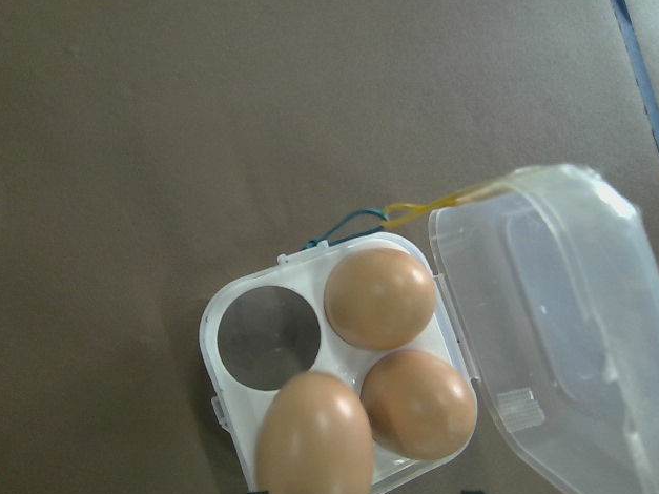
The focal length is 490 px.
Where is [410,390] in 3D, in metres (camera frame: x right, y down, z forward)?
(0.032, 0.057, 0.193)

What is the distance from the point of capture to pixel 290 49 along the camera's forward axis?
0.813ft

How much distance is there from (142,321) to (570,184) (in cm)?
17.8

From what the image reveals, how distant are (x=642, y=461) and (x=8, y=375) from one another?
0.225 m

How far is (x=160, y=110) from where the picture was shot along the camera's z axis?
0.228 m

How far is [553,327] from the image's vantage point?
19.5 centimetres

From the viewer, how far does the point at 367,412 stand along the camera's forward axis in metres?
0.202

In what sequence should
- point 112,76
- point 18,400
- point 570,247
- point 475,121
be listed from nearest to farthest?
point 570,247 → point 18,400 → point 112,76 → point 475,121

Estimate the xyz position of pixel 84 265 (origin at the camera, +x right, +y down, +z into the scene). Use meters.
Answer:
(-0.106, 0.008, 0.213)

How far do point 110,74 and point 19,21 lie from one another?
44mm

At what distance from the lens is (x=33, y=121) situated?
213 millimetres

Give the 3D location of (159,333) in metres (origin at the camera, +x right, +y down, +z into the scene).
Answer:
(-0.076, 0.039, 0.217)

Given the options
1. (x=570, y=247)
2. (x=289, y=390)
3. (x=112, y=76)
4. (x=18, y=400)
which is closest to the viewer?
(x=570, y=247)

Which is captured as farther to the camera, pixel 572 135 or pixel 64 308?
pixel 572 135

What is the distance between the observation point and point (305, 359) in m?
0.230

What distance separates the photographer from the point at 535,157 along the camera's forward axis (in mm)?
278

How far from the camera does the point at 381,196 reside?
0.825 feet

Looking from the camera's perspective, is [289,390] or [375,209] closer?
[289,390]

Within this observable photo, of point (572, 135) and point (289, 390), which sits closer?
point (289, 390)

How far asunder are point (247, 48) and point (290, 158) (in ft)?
0.190

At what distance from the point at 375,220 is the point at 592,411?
12.6cm

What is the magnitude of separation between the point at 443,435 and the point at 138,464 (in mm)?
129

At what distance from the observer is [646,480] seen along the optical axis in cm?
12.6
